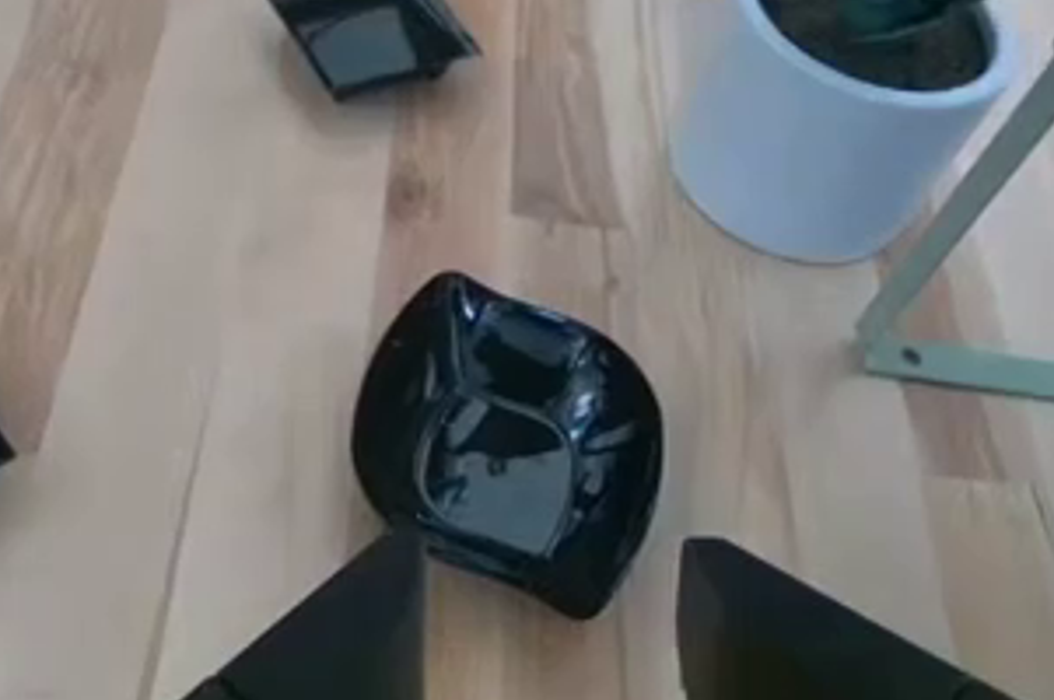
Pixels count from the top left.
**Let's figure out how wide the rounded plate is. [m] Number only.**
0.085

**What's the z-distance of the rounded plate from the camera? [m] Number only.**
0.316

